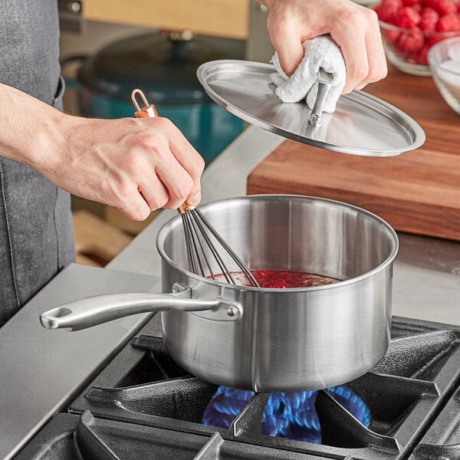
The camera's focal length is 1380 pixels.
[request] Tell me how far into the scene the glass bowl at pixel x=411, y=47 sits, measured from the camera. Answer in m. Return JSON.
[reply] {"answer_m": 1.827}
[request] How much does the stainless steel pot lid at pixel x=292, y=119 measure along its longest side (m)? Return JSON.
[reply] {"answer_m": 0.204}
